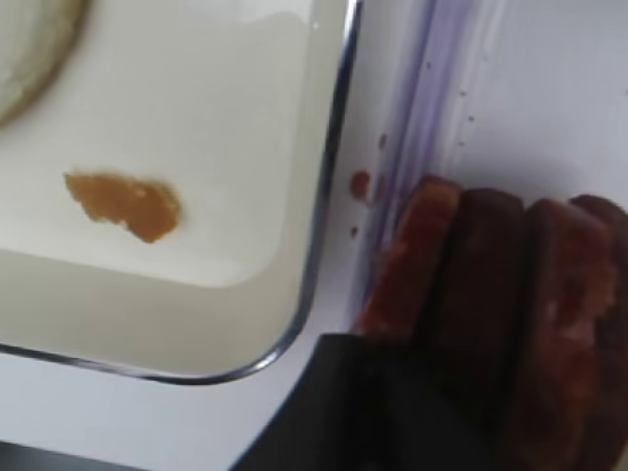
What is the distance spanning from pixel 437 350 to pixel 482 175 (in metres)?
0.058

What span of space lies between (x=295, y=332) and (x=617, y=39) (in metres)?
0.092

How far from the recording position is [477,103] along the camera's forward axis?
5.85 inches

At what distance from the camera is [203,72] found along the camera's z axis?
0.151m

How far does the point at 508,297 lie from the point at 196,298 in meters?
0.089

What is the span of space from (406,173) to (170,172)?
0.055 m

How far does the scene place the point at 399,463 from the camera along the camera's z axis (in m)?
0.082

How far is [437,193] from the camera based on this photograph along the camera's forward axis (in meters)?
0.122

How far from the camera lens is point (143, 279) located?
18.1 centimetres

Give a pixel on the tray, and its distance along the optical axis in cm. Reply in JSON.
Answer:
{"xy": [236, 50], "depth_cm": 14.8}

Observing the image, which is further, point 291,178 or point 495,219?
point 291,178

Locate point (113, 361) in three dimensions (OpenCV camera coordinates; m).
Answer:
(-0.045, 0.028, 0.165)

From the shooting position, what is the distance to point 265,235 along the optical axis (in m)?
0.170

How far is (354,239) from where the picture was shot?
170 mm

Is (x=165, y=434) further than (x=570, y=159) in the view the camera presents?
Yes

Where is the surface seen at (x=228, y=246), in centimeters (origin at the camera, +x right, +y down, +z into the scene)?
(-2.1, 0.3, 17.3)

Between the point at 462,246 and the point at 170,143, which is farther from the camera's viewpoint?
the point at 170,143

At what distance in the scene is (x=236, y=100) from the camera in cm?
15.4
